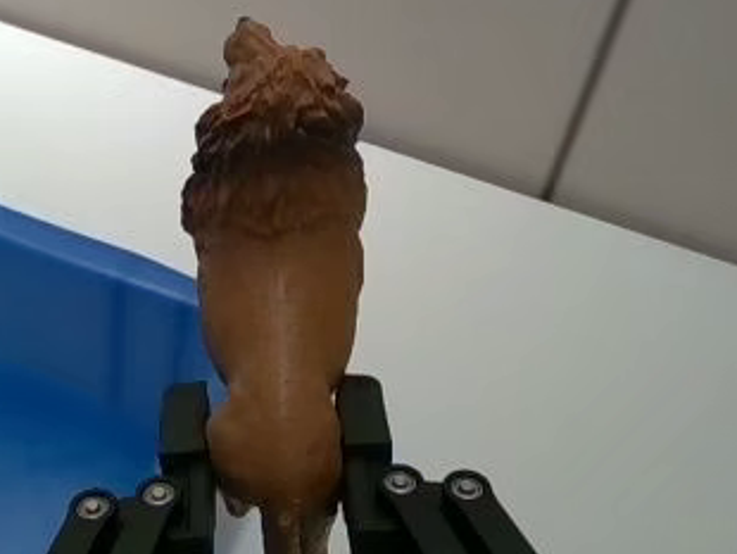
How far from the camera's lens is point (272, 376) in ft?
0.526

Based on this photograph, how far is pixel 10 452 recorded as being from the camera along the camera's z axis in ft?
1.078

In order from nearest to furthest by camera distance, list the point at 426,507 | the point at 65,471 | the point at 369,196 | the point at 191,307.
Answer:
the point at 426,507
the point at 191,307
the point at 65,471
the point at 369,196

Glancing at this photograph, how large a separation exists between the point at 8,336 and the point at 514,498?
0.201 m

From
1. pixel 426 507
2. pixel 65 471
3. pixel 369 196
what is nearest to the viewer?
pixel 426 507

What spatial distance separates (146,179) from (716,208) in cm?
29.3

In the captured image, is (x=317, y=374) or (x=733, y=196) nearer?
(x=317, y=374)

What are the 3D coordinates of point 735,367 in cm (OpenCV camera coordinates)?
(16.5, 3.9, 45.6)

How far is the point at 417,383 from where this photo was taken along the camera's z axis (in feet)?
1.334

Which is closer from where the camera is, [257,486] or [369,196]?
[257,486]

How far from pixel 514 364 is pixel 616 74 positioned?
158 mm

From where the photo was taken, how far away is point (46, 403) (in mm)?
347

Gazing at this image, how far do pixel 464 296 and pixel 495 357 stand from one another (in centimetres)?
3.7

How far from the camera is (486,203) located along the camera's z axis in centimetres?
50.8

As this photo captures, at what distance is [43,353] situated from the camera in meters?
0.341

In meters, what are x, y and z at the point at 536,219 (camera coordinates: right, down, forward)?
(0.086, -0.031, 0.506)

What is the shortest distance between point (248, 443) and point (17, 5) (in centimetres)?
48.2

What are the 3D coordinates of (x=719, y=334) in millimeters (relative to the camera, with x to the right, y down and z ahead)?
(163, 25, 470)

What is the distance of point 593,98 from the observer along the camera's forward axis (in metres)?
0.487

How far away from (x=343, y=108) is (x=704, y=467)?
0.300 meters

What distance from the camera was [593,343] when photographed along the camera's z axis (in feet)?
1.470

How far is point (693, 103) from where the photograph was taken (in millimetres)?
474
